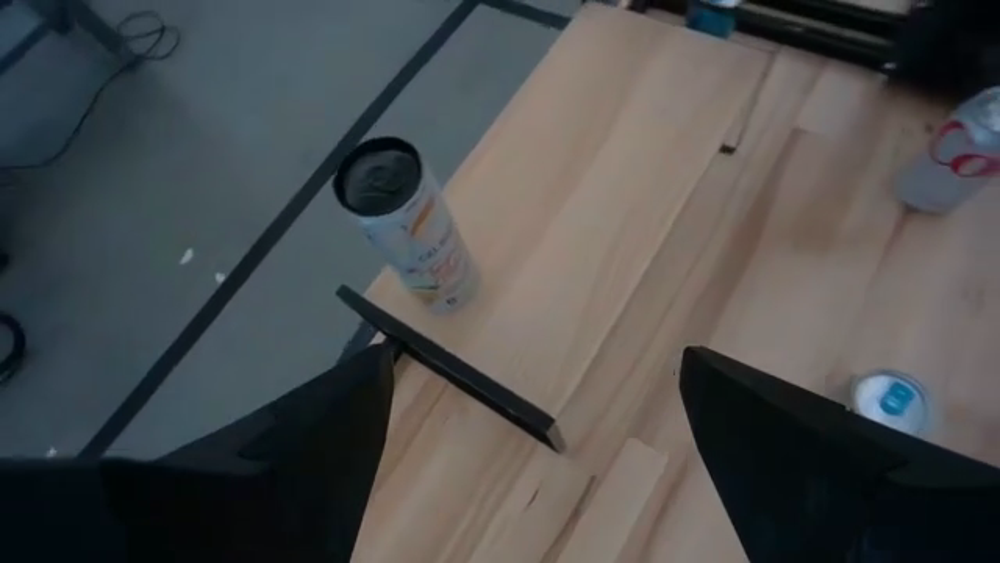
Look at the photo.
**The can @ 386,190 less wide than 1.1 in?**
No.

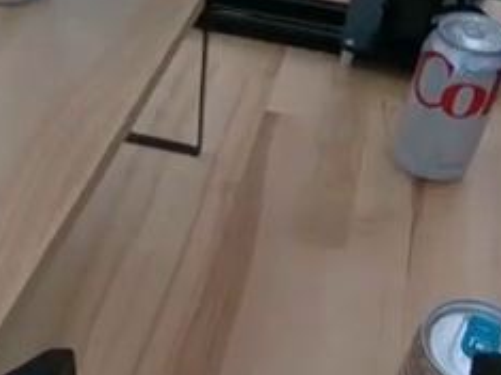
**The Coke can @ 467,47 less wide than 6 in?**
Yes.

